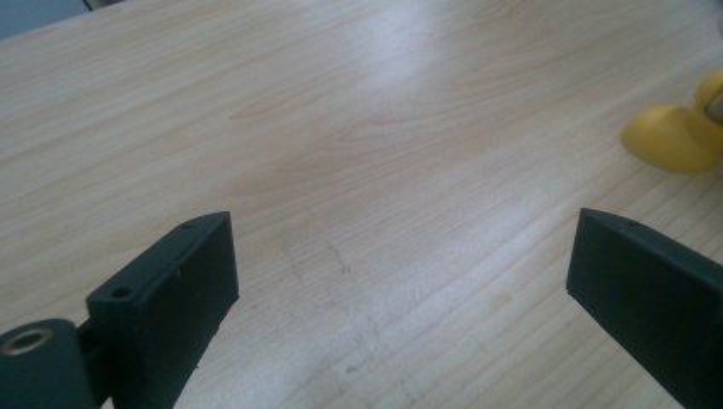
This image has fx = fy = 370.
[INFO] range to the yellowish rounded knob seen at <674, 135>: 19.4 cm
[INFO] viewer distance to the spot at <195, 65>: 25.9 cm
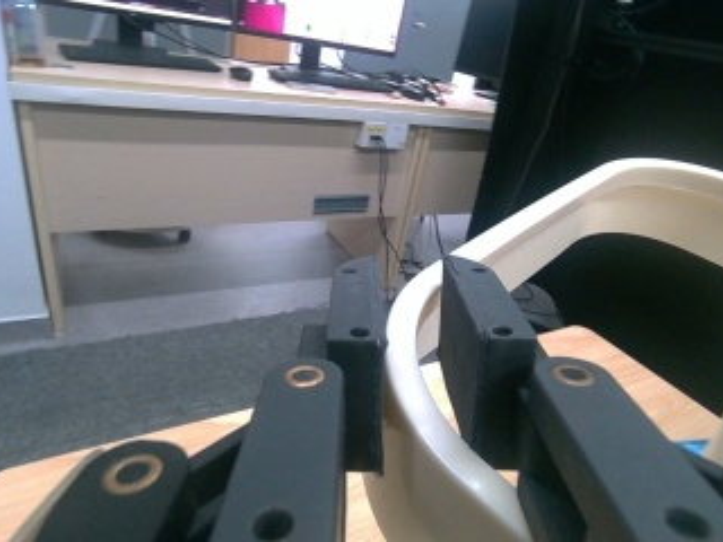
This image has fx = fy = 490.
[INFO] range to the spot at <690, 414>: 63.8 cm
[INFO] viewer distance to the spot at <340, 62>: 190.7 cm
